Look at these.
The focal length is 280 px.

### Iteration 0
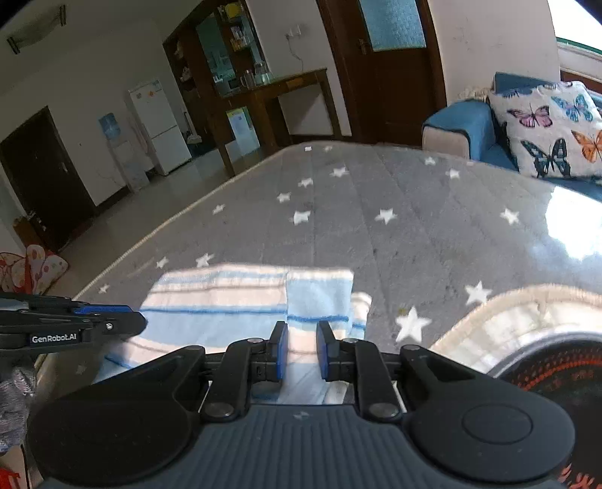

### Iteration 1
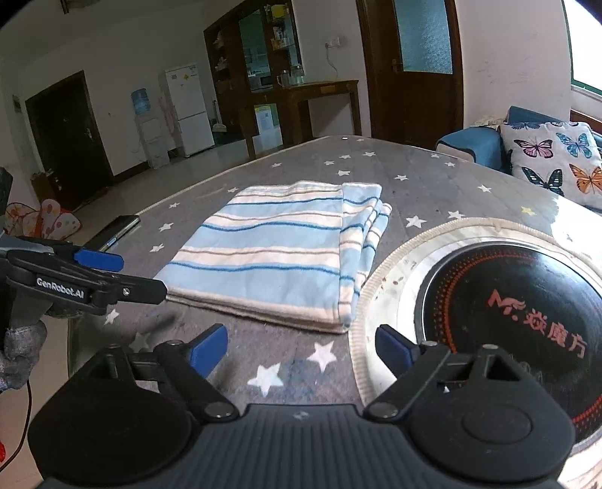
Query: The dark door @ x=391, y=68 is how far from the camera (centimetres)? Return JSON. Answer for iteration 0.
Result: {"result_cm": 169}
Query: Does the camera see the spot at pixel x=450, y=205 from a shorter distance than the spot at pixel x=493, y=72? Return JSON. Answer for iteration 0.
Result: {"result": true}
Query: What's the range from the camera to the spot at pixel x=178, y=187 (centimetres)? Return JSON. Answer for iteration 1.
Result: {"result_cm": 277}
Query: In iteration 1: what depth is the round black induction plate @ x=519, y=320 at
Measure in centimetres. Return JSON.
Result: {"result_cm": 18}
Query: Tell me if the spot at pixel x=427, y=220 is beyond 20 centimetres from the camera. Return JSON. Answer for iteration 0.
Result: {"result": true}
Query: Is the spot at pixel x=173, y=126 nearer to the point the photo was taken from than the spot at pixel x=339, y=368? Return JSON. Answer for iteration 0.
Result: {"result": false}
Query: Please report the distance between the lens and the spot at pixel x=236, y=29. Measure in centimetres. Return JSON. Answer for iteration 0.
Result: {"result_cm": 234}
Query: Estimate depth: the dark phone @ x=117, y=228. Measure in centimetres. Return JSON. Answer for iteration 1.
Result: {"result_cm": 42}
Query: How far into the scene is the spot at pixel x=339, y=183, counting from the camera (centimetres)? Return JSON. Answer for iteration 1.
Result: {"result_cm": 43}
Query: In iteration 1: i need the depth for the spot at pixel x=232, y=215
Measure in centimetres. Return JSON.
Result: {"result_cm": 34}
